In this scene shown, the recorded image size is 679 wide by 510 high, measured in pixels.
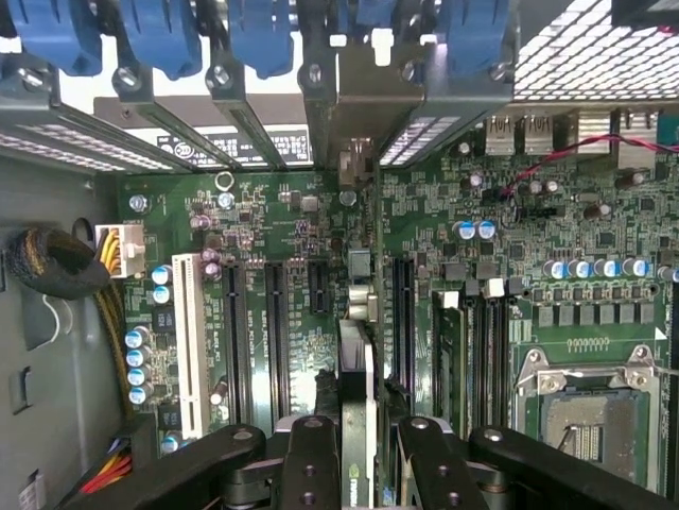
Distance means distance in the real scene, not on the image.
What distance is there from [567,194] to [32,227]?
0.231m

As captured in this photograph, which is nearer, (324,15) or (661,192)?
(324,15)

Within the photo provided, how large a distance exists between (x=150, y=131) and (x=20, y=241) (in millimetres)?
63

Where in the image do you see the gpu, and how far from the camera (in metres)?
(354, 373), 0.130 metres

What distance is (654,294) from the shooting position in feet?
0.688

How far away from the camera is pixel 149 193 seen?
0.649 ft

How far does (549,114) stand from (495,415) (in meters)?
0.146

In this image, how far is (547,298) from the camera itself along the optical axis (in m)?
0.208

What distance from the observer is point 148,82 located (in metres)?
0.091

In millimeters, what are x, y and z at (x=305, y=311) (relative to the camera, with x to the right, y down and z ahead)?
(-16, 25, 205)

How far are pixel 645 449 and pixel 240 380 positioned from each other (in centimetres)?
21.2

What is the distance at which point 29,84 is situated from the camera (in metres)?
0.089

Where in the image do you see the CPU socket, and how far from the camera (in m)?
(595, 414), 0.212 m

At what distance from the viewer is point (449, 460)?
3.43 inches

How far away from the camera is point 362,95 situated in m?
0.094

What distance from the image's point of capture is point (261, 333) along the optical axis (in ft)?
0.670

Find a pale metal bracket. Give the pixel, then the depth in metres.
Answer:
[361, 107], 0.099 metres

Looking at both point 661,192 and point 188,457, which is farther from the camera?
point 661,192

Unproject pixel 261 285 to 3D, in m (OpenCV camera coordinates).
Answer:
(-0.037, 0.012, 0.203)

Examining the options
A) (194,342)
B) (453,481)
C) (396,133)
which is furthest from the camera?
(194,342)
